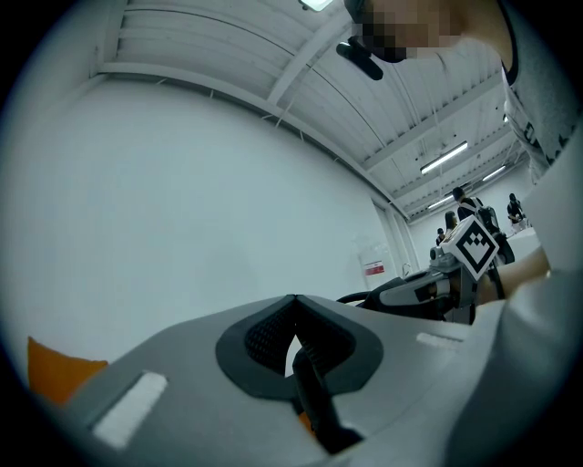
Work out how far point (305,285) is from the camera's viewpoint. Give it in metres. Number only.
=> 0.715
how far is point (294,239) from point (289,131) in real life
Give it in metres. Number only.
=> 1.320
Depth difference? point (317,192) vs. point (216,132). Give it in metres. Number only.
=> 0.406
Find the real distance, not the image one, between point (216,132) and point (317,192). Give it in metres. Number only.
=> 0.907
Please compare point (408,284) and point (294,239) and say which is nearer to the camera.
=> point (408,284)
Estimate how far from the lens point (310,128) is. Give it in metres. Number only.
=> 1.290
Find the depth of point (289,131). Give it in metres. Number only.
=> 1.371
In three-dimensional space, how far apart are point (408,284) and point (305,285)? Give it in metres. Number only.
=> 0.602
